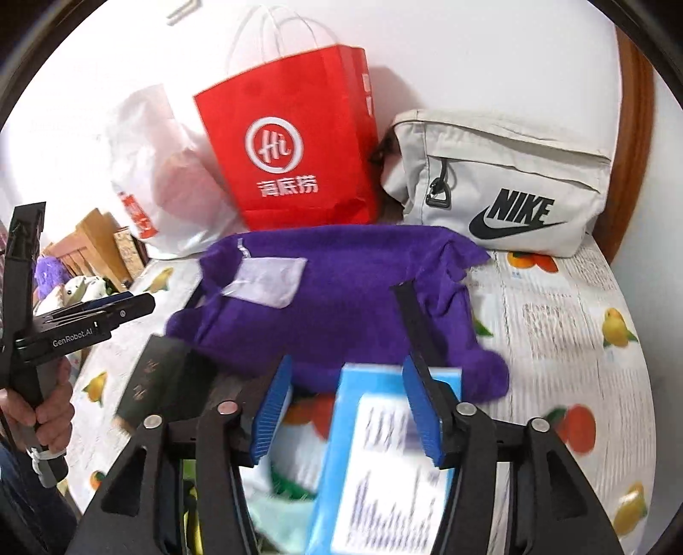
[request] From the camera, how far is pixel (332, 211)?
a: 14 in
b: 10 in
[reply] a
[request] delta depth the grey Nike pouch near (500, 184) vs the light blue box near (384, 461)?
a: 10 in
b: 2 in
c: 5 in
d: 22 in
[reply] c
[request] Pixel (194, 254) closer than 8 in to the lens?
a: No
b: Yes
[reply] a
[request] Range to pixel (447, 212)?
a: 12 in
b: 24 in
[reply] a
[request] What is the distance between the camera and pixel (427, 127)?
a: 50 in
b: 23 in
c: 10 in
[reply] c
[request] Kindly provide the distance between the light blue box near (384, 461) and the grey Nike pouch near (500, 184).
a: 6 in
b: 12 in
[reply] b
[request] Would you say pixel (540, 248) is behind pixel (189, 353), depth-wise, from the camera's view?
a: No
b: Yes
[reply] b
